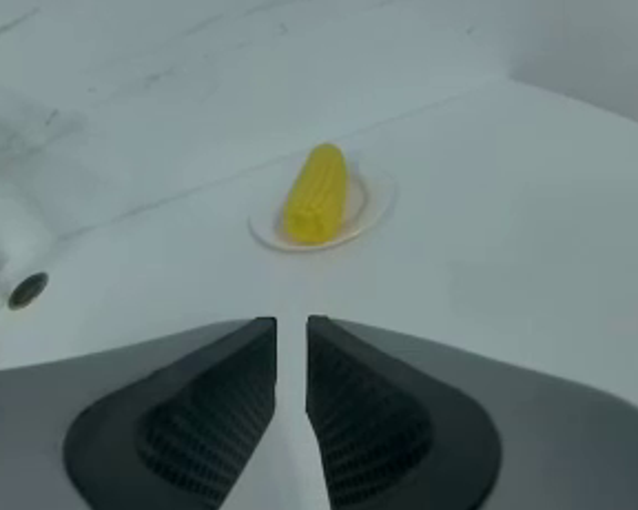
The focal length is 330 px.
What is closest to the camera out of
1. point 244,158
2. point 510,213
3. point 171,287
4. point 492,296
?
point 492,296

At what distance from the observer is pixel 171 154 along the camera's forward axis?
0.427 m

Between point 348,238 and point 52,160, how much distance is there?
429 mm

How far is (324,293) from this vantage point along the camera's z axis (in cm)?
29.4

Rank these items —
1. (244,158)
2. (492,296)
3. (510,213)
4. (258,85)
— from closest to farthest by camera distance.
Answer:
(492,296)
(510,213)
(258,85)
(244,158)

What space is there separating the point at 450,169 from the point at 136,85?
0.406 metres

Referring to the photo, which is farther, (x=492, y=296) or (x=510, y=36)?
(x=510, y=36)

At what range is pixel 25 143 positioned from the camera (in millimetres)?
355

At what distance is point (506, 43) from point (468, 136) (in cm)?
22.9

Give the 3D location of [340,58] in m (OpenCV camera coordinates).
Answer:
(0.033, -0.262, 0.400)

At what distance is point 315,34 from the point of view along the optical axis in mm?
369

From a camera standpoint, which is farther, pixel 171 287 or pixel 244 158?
pixel 244 158

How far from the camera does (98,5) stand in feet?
0.898

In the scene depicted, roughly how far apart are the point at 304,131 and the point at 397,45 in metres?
0.186

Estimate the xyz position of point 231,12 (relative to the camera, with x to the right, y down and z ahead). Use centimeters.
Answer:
(-10.5, -29.0, 32.4)

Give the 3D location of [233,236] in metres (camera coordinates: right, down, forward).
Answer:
(-0.098, -0.019, 0.381)

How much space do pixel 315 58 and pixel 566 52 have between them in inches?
20.00

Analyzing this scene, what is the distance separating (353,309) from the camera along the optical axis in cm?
27.6

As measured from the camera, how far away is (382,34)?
1.283ft

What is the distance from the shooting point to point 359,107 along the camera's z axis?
455 mm

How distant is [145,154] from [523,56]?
646mm

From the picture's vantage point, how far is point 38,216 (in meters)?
0.432
